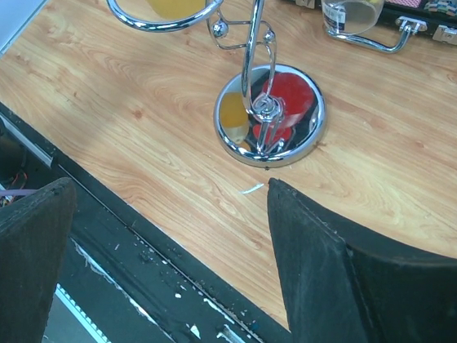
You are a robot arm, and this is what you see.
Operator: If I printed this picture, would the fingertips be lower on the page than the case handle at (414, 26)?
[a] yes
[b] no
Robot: a
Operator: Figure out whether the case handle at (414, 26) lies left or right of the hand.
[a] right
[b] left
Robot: a
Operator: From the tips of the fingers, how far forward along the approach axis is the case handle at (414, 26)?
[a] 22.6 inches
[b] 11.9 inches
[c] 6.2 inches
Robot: b
